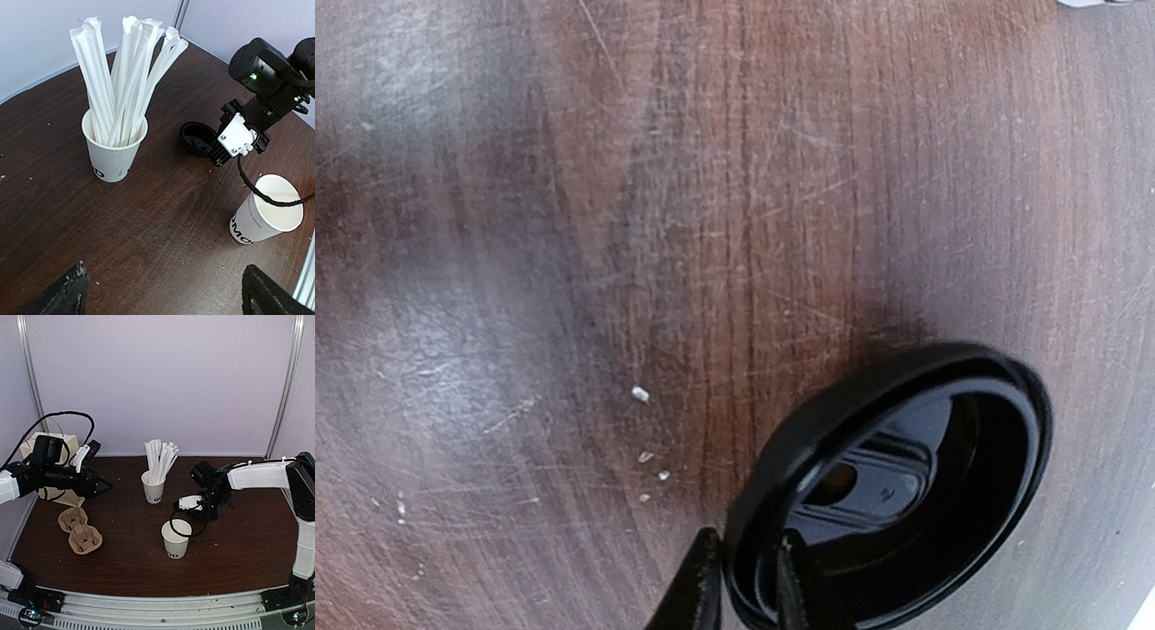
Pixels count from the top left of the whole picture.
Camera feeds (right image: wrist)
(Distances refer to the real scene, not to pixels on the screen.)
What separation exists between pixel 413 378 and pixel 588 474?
4.6 centimetres

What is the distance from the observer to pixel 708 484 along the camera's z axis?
10.0cm

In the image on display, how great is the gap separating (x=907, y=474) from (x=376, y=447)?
0.134m

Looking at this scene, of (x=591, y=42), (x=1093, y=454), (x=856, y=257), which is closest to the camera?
(x=591, y=42)

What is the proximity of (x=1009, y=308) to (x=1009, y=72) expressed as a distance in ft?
0.214

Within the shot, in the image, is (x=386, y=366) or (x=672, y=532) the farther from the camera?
(x=672, y=532)

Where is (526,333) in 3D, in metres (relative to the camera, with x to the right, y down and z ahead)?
(-0.043, 0.005, 0.083)

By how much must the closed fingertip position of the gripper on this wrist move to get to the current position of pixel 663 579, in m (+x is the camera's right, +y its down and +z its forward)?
(-0.023, 0.018, 0.013)

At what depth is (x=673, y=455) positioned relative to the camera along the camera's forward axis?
0.316 ft

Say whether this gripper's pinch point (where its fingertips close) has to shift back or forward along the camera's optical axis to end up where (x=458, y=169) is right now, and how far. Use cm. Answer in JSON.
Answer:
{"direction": "back", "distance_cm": 2.0}

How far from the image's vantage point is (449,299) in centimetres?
7.8

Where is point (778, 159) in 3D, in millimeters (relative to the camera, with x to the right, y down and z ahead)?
(8, -31, 86)

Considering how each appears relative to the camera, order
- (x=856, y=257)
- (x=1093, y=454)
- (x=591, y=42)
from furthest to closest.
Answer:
1. (x=1093, y=454)
2. (x=856, y=257)
3. (x=591, y=42)

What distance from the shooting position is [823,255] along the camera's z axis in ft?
0.304

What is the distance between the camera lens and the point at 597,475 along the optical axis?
3.68 inches

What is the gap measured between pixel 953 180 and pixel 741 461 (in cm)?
8.4

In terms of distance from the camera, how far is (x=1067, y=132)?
0.100 m

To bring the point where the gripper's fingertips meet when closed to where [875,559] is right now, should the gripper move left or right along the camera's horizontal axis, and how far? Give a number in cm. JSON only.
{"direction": "right", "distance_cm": 3.7}

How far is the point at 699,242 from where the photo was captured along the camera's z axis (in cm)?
8.7

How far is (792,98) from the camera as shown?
8.4cm

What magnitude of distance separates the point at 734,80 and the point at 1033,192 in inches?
3.37

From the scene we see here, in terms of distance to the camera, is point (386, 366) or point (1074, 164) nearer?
point (386, 366)

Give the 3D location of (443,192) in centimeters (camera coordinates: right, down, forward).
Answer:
(-5.9, -2.4, 7.3)

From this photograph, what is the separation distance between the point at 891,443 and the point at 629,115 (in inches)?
3.62

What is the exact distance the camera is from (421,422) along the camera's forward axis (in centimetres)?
8.2

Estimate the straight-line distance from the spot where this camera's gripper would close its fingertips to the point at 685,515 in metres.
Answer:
0.018
